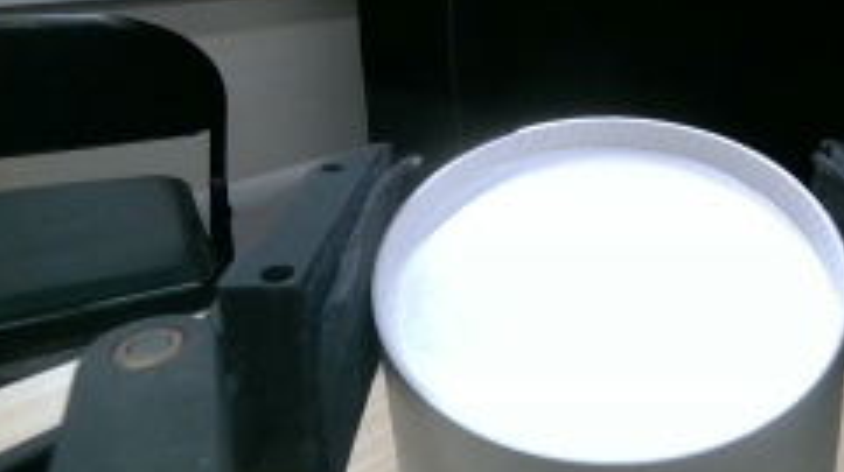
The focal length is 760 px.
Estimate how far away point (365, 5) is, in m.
1.44
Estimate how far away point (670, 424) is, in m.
0.07
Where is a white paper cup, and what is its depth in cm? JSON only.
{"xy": [611, 281], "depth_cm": 8.9}
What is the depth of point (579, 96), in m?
1.45
